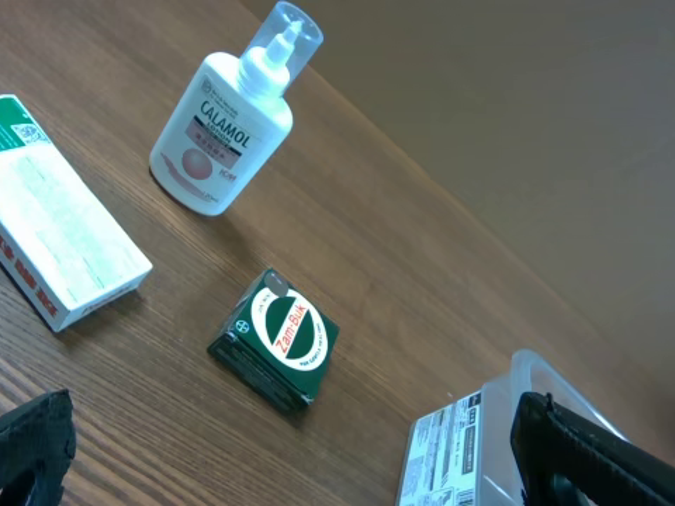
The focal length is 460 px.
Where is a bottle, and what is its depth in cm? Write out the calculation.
Location: (228, 127)
Edge pixels: (193, 77), (287, 134)
Span in the image = sqrt((287 - 193)^2 + (134 - 77)^2) = 110 px
Actual span: about 6.2 cm
Depth = focal length * actual span / span in the image = 460 * 6.2 / 110 = 25.9 cm
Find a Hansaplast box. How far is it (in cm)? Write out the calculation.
Location: (274, 342)
Edge pixels: (235, 306), (323, 377)
Span in the image = sqrt((323 - 235)^2 + (377 - 306)^2) = 113 px
Actual span: about 6.4 cm
Depth = focal length * actual span / span in the image = 460 * 6.4 / 113 = 26.1 cm
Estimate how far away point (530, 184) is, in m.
0.589
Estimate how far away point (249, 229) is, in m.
0.337
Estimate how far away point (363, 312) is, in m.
0.363
